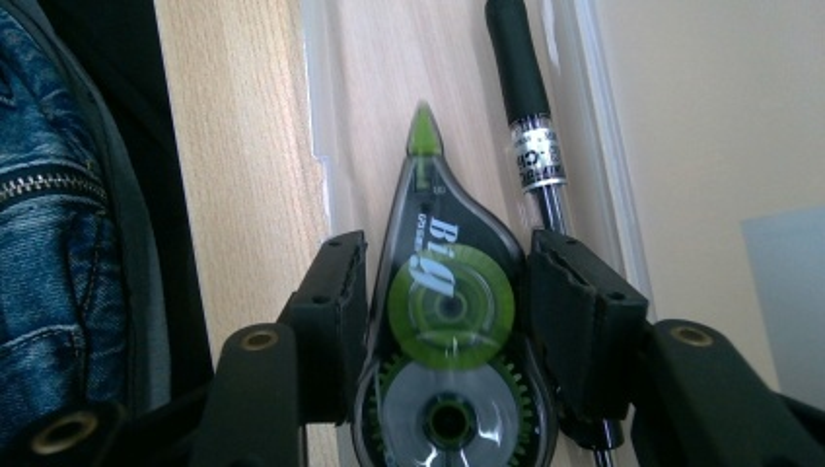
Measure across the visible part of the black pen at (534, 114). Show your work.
Actual span ≈ 1.1 cm
Edges: (509, 120), (549, 112)
Span in the image = √((549 - 509)² + (120 - 112)²) = 41 px
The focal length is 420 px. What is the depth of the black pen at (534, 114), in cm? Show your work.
Distance = focal length · actual span / span in the image = 420 · 1.1 / 41 = 11.3 cm
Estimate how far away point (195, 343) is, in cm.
18.0
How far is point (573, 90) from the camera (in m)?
0.126
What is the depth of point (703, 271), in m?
0.116
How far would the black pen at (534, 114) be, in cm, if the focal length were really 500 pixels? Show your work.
Distance = focal length · actual span / span in the image = 500 · 1.1 / 41 = 13.4 cm
